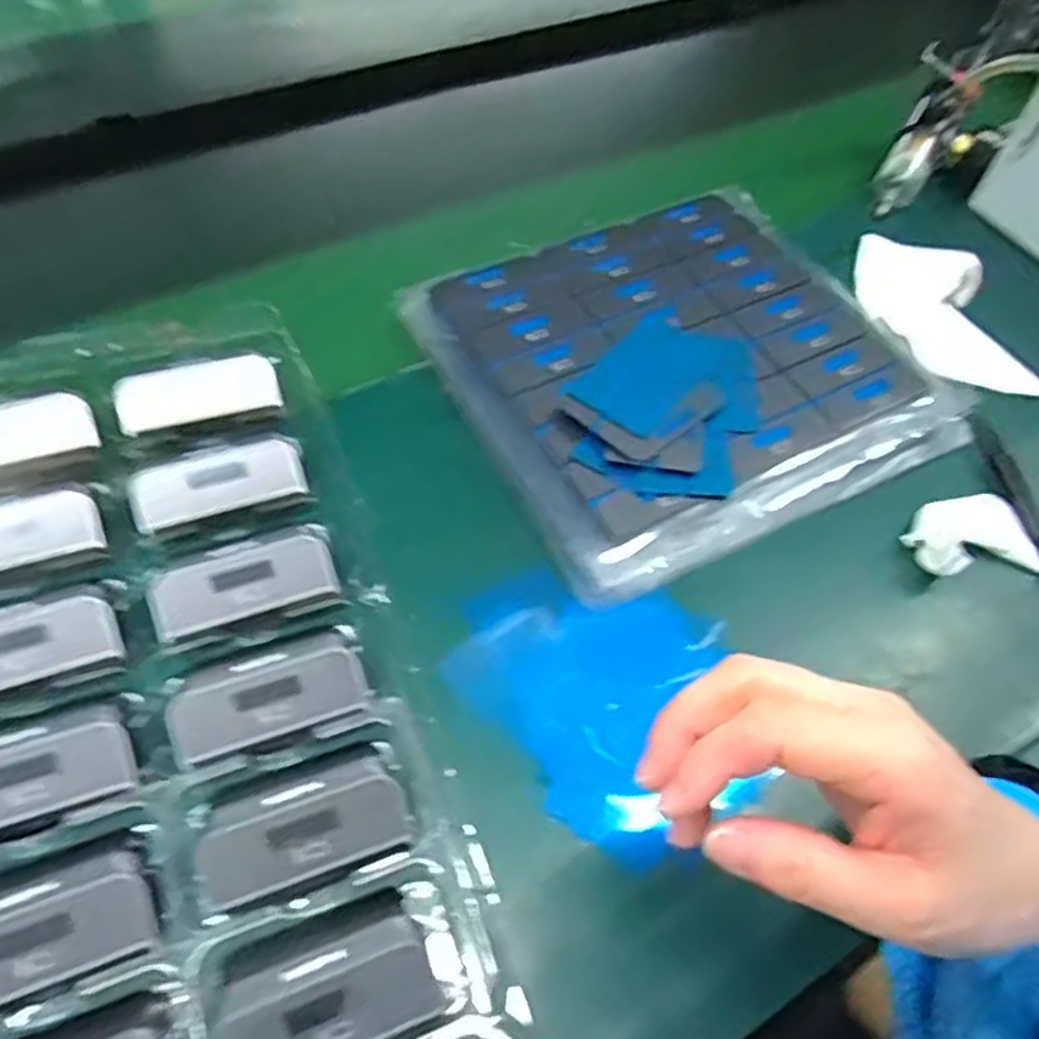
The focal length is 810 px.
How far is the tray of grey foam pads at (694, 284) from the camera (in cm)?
46.9
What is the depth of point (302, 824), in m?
0.298
